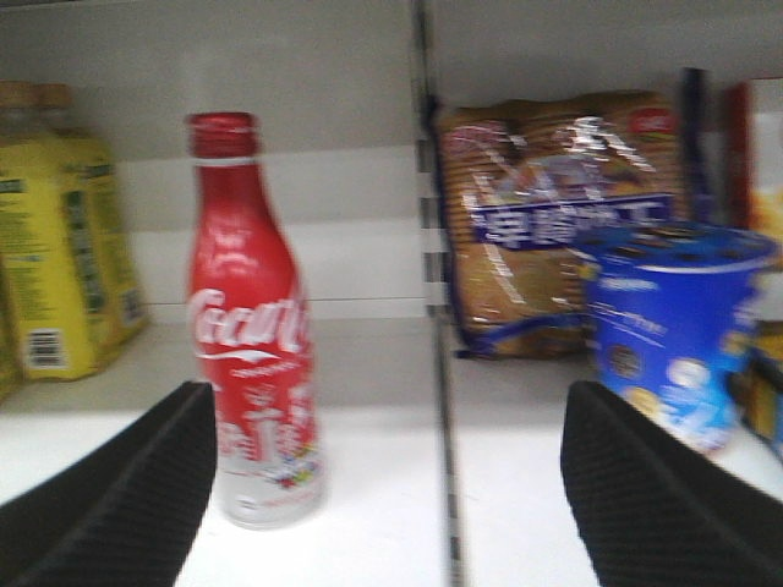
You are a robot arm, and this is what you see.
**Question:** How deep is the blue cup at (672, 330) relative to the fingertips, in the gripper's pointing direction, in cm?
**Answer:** 15.8 cm

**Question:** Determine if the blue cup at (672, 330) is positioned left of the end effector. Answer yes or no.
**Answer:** no

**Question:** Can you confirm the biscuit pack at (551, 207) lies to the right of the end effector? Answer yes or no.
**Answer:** yes

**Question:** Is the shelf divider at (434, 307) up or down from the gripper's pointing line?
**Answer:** down

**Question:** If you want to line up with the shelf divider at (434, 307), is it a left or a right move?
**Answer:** right

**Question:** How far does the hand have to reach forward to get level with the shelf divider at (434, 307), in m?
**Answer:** 0.399 m

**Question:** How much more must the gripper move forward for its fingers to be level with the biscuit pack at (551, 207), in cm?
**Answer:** 30.9 cm

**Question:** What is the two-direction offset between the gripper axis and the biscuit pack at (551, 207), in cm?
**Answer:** 11.4 cm right / 3.7 cm down

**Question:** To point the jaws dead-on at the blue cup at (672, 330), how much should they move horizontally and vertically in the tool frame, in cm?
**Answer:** 13.5 cm right / 5.8 cm down

